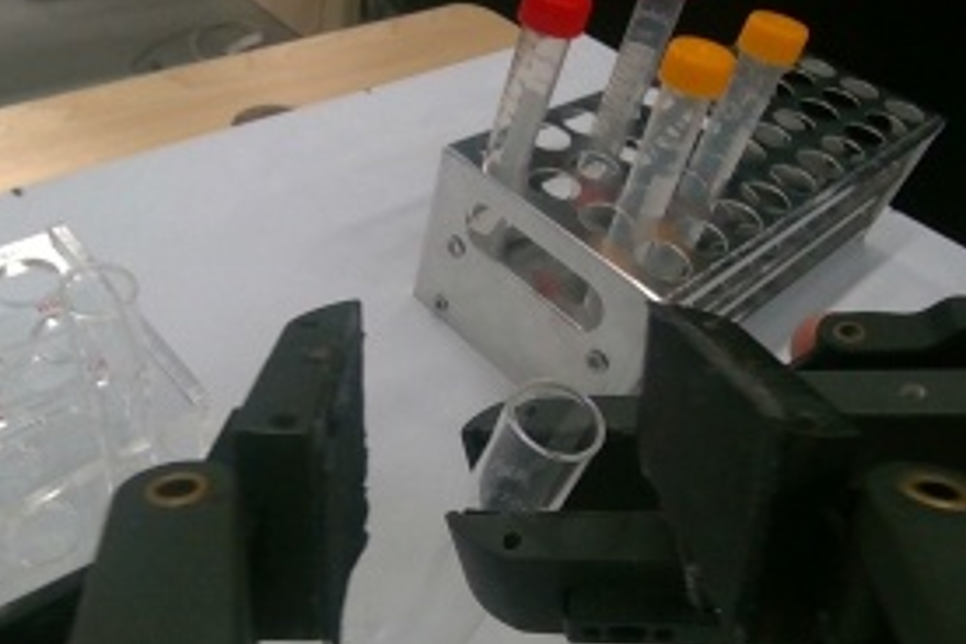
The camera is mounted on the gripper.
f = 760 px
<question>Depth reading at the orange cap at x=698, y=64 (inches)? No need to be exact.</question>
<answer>roughly 9 inches</answer>
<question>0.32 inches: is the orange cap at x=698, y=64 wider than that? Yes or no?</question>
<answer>yes</answer>
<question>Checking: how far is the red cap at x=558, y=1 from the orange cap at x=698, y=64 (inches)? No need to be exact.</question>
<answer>roughly 2 inches</answer>
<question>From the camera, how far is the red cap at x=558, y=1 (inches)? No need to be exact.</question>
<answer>roughly 9 inches</answer>
